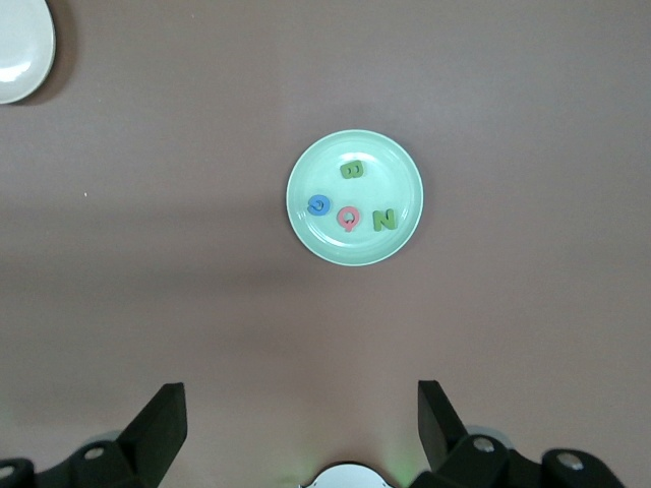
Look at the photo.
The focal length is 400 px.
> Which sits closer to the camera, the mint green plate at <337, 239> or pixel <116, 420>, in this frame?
mint green plate at <337, 239>
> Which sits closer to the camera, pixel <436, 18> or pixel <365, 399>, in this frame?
pixel <436, 18>
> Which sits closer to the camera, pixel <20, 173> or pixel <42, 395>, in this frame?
pixel <20, 173>
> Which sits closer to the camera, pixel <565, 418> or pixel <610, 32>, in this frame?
pixel <610, 32>
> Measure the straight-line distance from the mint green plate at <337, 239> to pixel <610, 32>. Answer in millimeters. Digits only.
464
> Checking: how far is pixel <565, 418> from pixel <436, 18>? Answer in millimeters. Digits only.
672
